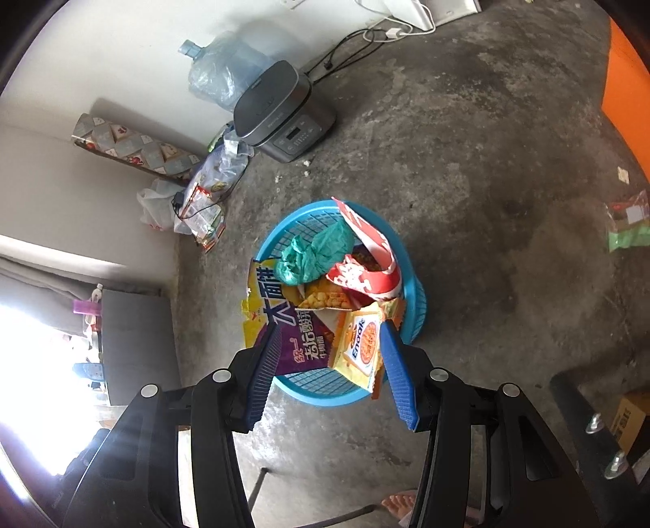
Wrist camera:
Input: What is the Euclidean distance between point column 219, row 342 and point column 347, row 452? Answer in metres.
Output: 0.590 m
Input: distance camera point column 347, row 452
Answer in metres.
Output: 0.476 m
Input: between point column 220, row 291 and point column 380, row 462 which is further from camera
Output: Point column 220, row 291
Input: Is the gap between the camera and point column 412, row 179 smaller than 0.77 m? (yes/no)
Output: Yes
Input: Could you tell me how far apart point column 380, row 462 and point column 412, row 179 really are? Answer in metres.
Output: 0.648 m
